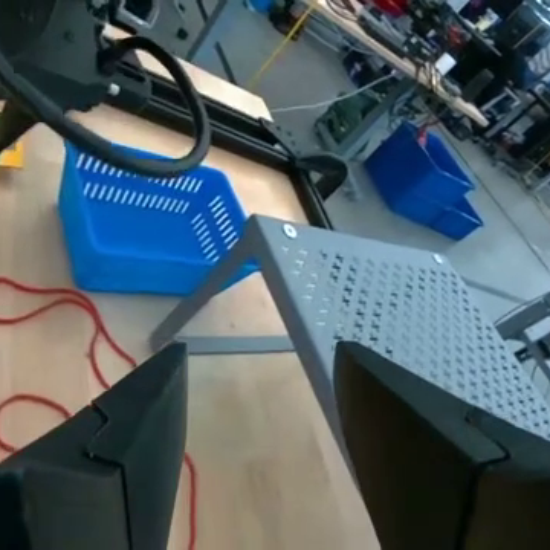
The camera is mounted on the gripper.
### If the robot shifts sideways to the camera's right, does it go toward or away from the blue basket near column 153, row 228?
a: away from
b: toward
a

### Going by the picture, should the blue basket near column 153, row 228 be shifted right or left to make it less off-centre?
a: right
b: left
a

